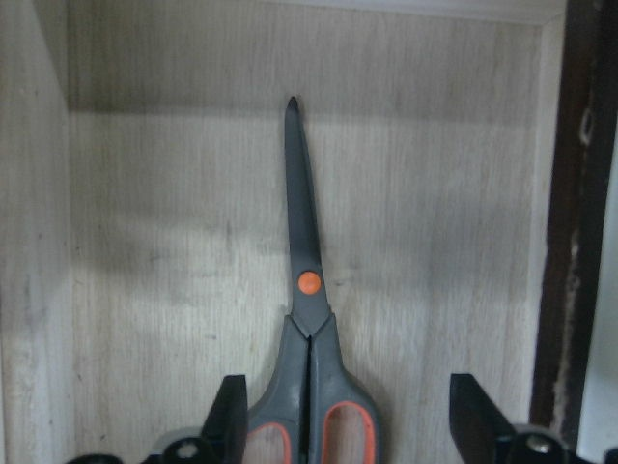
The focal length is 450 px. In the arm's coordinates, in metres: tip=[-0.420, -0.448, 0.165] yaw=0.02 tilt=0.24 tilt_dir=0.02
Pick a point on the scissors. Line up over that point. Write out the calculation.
Scissors: pixel (310, 386)
Spot straight below the gripper: (318, 353)
Error right in the picture ≈ -0.003 m
Error up in the picture ≈ -0.016 m
Picture right, in the arm's axes = (cos(yaw), sin(yaw)) = (cos(0.02), sin(0.02)) = (1.000, 0.020)
Picture up, in the arm's axes = (-sin(yaw), cos(yaw)) = (-0.020, 1.000)
Move = error right × picture right + error up × picture up = -0.003 × (1.000, 0.020) + (-0.016) × (-0.020, 1.000) = (-0.003, -0.016) m
Goal = tip + move = (-0.420, -0.448) + (-0.003, -0.016) = (-0.423, -0.464) m
Distance to move = √((-0.003)² + (-0.016)²) = 0.016 m
Already lined up (within 0.02 m)? 0.016 < 0.02, so yes
